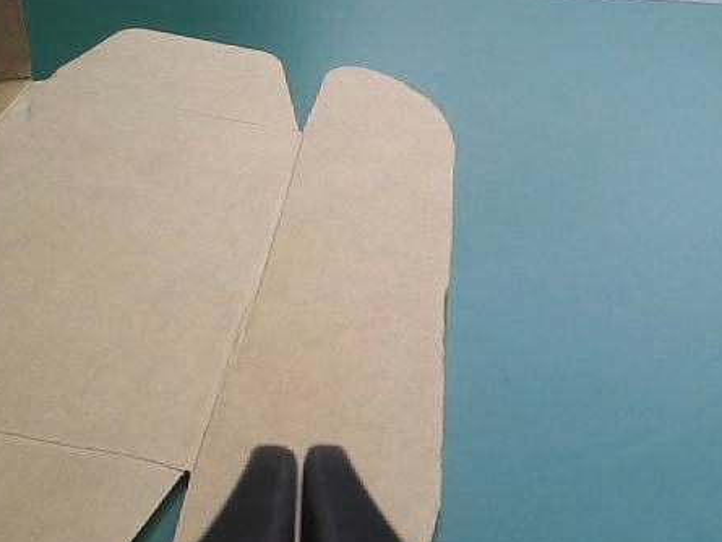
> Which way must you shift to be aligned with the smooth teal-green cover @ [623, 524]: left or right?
right
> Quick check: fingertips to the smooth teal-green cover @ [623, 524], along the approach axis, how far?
about 154 millimetres
